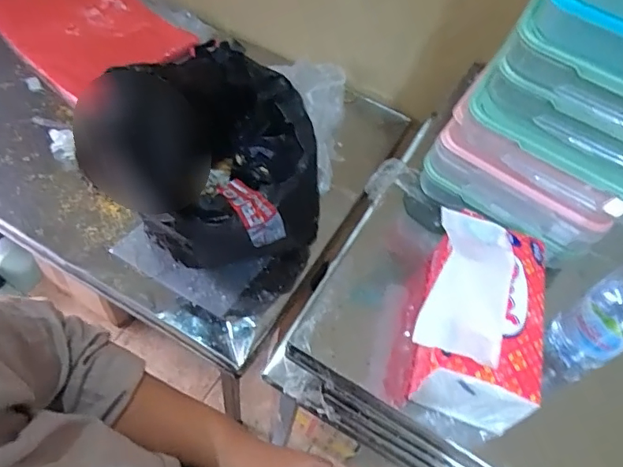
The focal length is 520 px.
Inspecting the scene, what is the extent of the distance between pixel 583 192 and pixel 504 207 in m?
0.104

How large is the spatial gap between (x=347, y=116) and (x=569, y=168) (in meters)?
0.558

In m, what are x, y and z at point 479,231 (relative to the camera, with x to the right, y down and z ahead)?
(0.176, -0.002, 0.543)

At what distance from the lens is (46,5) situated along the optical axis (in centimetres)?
95.5

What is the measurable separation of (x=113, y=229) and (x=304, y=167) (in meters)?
0.341

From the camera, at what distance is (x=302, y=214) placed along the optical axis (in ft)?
2.525

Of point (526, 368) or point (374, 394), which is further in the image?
point (374, 394)

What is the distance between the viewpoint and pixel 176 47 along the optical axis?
3.343ft

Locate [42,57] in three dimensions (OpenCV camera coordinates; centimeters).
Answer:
(-50.4, -32.8, 96.6)

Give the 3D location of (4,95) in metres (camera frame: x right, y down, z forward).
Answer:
(-0.537, -0.240, 0.902)

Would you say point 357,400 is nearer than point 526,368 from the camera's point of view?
No

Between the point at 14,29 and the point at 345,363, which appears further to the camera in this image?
the point at 14,29

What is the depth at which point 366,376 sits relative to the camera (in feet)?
1.690

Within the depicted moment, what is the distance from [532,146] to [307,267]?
1.304 feet

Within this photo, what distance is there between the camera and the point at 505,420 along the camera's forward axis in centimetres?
47.8

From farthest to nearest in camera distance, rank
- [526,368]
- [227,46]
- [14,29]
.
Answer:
[14,29] → [227,46] → [526,368]

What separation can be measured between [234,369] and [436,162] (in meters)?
0.381

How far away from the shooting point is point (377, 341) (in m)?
0.535

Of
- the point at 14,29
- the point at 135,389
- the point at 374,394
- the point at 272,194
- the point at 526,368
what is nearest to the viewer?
the point at 135,389

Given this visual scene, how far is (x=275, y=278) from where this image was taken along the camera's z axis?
788 mm

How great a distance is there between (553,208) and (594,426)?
0.597 metres

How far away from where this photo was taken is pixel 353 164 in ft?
3.399

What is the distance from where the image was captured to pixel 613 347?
507 mm
